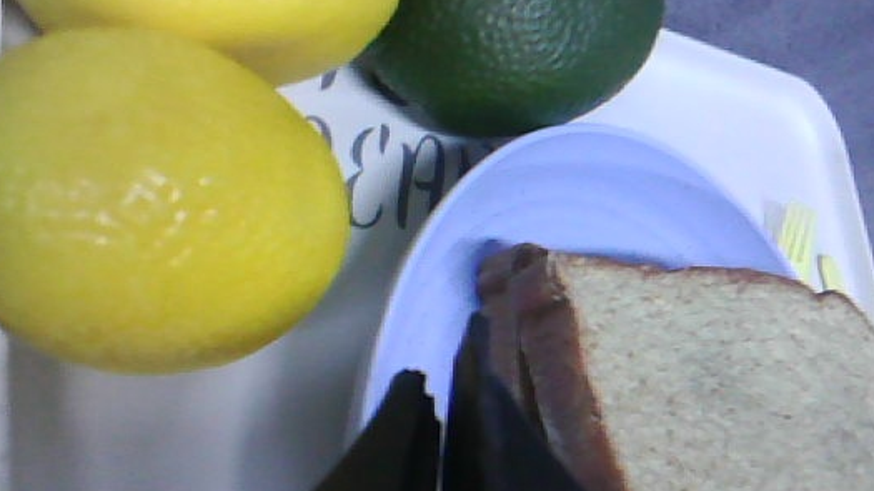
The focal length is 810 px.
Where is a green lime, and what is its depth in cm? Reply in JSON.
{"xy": [530, 15], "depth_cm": 20.4}
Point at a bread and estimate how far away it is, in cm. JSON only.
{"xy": [733, 411], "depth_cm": 22.6}
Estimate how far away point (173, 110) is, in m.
0.133
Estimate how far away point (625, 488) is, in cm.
19.6
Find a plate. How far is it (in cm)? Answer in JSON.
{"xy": [600, 190], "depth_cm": 26.4}
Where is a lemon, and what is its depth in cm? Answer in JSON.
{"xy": [142, 212], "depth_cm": 13.0}
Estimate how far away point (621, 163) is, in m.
0.260
